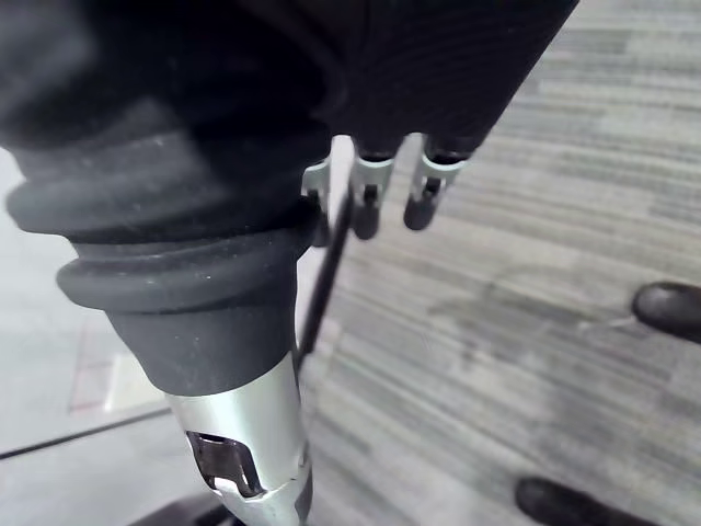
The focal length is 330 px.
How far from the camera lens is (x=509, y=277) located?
22.56 inches

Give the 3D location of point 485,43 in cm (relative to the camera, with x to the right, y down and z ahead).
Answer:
(2.4, -4.0, 5.6)

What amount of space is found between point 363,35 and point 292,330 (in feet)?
0.19

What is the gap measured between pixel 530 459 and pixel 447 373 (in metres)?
0.18

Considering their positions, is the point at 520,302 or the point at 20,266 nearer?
the point at 20,266

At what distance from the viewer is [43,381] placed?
1.189ft

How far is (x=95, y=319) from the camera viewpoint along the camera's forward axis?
385mm

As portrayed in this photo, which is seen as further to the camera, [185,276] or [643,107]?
[643,107]

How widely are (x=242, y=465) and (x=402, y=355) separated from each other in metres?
0.62

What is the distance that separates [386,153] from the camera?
108 millimetres

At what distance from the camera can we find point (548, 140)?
554mm

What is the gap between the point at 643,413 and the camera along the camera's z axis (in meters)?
0.47

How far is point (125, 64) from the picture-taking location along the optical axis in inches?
1.42

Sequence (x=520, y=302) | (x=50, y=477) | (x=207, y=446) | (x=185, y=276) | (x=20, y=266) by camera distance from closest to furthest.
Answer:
(x=185, y=276)
(x=207, y=446)
(x=20, y=266)
(x=50, y=477)
(x=520, y=302)

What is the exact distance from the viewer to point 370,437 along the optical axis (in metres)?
0.69

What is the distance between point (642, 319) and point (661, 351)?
1.92 inches

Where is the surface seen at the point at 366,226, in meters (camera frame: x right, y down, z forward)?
(0.013, -0.029, 0.188)

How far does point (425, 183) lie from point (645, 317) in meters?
0.54

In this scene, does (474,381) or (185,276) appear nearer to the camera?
(185,276)

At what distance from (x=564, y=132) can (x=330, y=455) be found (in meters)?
0.77

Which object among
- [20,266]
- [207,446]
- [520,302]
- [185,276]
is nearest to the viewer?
[185,276]

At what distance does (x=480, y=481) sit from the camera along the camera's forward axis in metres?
0.58

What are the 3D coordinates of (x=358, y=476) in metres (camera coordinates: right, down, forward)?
(0.033, 0.421, 0.704)
